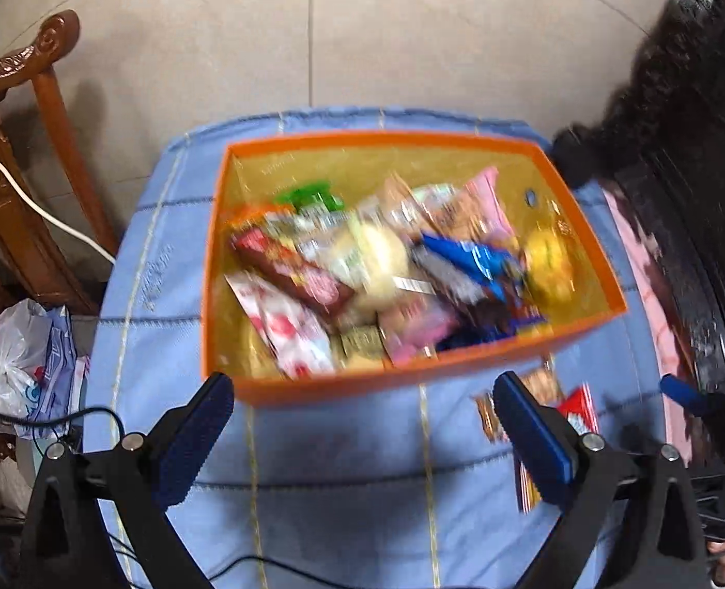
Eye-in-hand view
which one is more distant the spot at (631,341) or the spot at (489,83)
The spot at (489,83).
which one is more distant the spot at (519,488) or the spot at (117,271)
The spot at (117,271).
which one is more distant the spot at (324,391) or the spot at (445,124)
The spot at (445,124).
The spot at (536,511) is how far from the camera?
Approximately 9.0 in.
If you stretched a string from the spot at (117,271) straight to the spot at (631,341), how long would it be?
Approximately 26.9 in.
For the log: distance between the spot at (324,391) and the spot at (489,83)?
Approximately 18.3 in.
